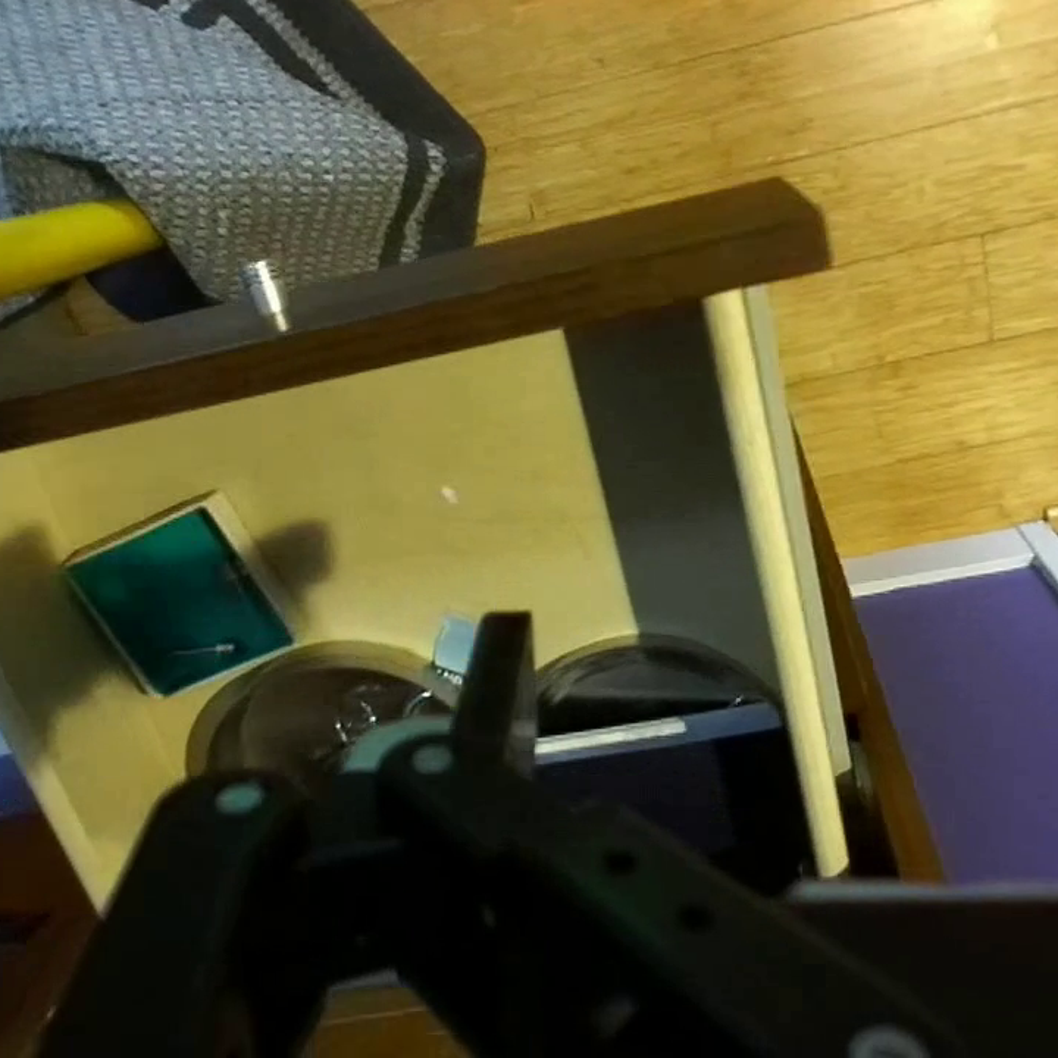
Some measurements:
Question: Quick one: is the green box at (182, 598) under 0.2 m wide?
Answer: Yes.

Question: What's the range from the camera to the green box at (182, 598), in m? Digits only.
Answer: 0.453

